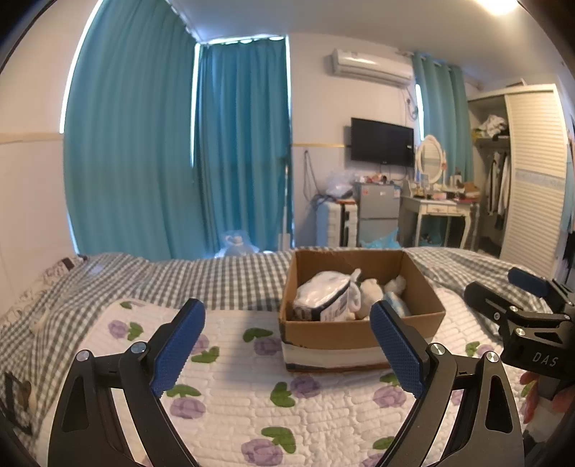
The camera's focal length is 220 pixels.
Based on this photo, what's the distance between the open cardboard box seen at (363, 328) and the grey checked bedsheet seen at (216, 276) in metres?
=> 0.375
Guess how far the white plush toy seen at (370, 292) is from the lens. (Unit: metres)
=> 0.356
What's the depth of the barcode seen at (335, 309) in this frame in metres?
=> 0.268
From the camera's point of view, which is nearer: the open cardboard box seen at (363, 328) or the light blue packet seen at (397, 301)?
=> open cardboard box
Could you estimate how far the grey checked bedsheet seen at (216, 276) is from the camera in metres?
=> 0.505
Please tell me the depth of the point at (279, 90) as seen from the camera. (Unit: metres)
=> 1.819
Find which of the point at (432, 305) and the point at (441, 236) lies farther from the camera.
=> point at (441, 236)
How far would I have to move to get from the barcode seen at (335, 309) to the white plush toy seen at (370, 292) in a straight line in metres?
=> 0.121
